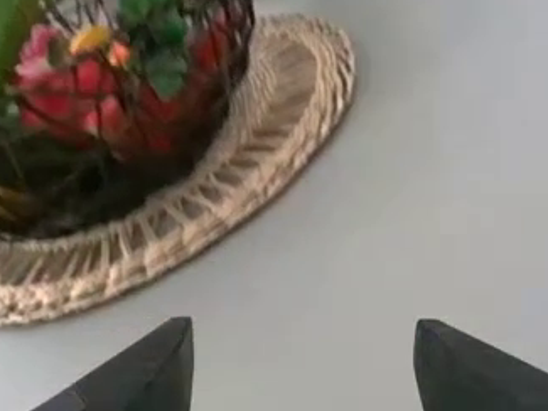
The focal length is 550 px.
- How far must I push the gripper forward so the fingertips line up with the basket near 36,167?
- 201 mm.
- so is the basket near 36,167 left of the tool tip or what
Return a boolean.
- True
